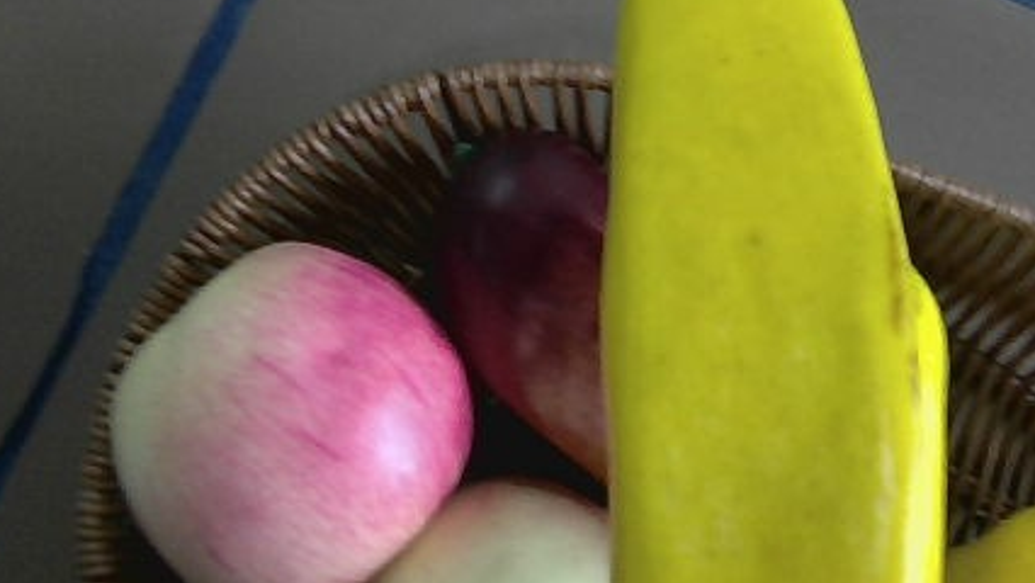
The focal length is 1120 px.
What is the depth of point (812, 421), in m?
0.100
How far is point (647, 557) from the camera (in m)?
0.102
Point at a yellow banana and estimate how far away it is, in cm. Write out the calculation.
Position in the image: (768, 319)
Endpoints: (603, 315), (939, 315)
Size in pixels = 939 − 603 = 336 px
Physical size ≈ 3.3 cm
Distance = focal length × physical size / size in pixels = 1120 × 3.3 / 336 = 11.0 cm
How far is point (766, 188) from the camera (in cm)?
11.1
